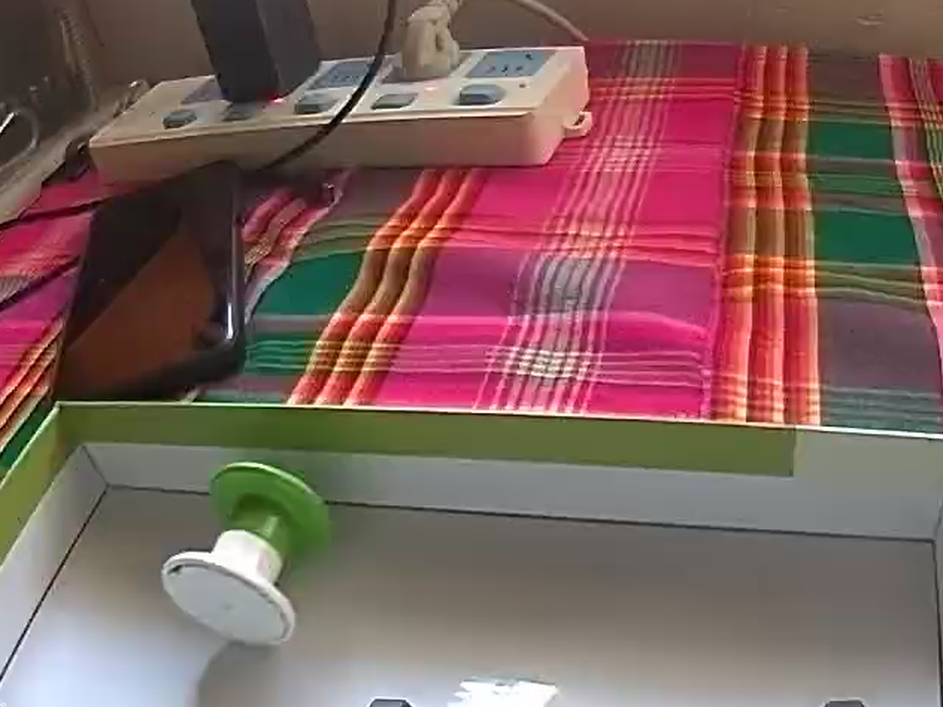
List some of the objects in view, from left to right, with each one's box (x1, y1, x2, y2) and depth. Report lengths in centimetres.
black smartphone: [55, 164, 246, 400]; 30.3 cm
white power strip: [90, 46, 589, 185]; 34.3 cm
green and white knob: [161, 462, 330, 646]; 20.3 cm

